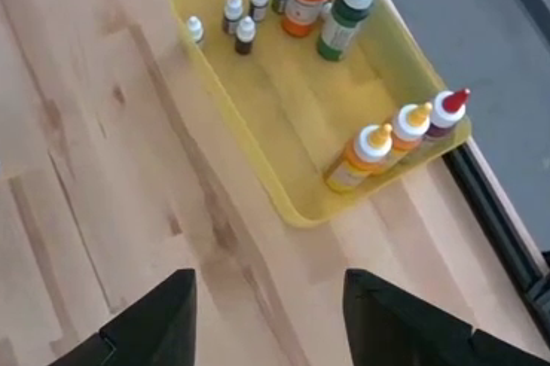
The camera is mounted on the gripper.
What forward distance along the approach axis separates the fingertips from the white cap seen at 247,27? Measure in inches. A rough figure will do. Roughly 16 inches ahead of the tips.
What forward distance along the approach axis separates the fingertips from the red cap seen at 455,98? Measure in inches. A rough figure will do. Roughly 12 inches ahead of the tips.
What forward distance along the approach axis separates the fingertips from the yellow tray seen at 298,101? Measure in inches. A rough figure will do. Roughly 16 inches ahead of the tips.
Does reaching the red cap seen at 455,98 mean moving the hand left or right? Should be right.
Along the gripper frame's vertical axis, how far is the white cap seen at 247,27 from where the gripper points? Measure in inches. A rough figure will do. The gripper should go 2 inches up.
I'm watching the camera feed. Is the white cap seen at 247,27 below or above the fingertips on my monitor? The white cap seen at 247,27 appears above the fingertips in the camera image.
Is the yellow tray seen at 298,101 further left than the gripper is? no
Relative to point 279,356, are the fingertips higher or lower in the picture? In the picture, the fingertips appear higher than point 279,356.
